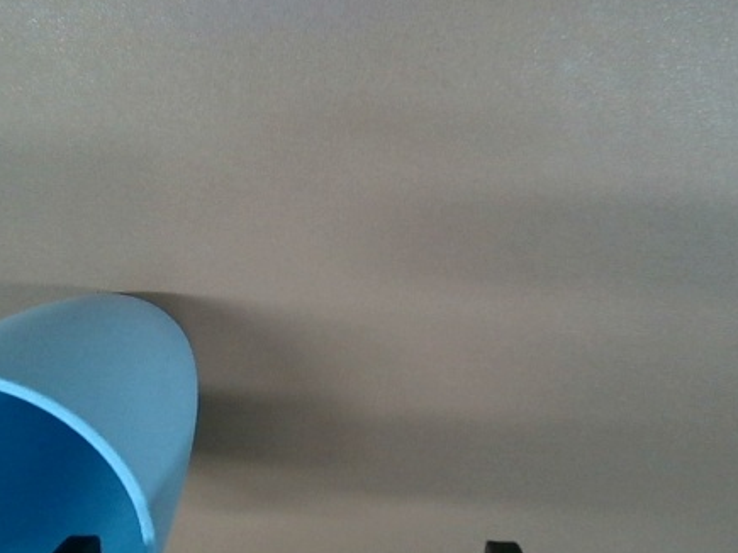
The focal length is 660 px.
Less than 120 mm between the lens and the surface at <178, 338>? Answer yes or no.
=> no
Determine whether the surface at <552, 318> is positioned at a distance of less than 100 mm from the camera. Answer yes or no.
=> no
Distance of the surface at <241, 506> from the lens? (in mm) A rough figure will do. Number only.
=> 254
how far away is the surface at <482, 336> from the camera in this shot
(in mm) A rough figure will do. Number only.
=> 242
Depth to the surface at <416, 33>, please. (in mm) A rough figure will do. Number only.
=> 217
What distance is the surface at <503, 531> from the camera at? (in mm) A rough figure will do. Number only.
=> 262
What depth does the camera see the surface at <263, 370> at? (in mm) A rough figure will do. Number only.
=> 241
